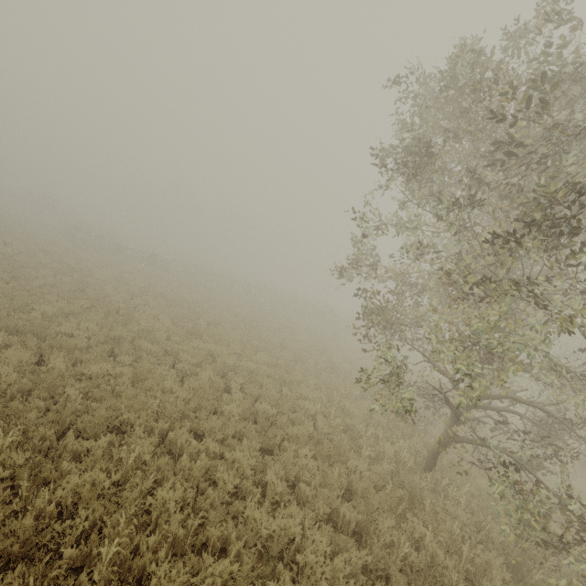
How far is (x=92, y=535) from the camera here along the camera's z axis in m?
3.82

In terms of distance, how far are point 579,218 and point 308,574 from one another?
6.30 meters

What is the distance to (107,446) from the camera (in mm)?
5195

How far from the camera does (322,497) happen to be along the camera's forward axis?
5.86 m

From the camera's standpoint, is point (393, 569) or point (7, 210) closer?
point (393, 569)

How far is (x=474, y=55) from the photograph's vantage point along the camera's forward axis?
6750 mm

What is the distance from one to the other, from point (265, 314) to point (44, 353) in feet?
54.7

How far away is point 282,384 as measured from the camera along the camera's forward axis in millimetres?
11516

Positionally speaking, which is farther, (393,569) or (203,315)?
(203,315)

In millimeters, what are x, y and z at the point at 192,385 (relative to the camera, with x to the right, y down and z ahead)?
(-2941, 2726, 8594)

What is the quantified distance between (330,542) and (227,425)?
3.43 meters

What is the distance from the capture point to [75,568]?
3.75 m

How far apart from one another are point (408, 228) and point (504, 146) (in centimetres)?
267

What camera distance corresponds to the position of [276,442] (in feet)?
24.8

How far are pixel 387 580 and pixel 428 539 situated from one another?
1205 millimetres

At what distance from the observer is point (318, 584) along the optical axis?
4238 mm

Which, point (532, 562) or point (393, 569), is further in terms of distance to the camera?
point (532, 562)

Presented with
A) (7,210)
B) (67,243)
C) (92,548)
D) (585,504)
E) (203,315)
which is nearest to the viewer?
(92,548)

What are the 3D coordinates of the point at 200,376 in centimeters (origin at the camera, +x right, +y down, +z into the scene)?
(-290, 261, 914)

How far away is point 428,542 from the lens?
556cm

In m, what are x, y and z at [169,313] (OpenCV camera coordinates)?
(-6.49, 1.09, 15.45)

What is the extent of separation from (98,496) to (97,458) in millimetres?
772

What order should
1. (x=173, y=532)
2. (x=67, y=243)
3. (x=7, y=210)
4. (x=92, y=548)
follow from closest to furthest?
(x=92, y=548) → (x=173, y=532) → (x=67, y=243) → (x=7, y=210)
